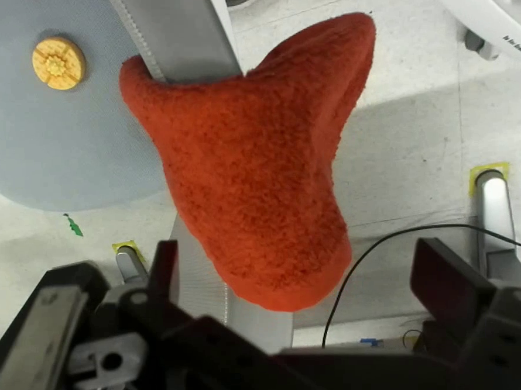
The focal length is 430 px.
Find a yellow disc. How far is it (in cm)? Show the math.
Location: (58, 60)
Edges: (33, 63), (85, 63)
Apparent size = 85 − 33 = 52 px
True size ≈ 7.6 cm
Depth = focal length × true size ÷ apparent size = 430 × 7.6 ÷ 52 = 62.8 cm
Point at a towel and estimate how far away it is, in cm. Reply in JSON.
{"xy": [243, 130], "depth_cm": 16.2}
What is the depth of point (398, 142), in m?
1.104
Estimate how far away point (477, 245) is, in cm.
118.5
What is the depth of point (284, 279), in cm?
20.0
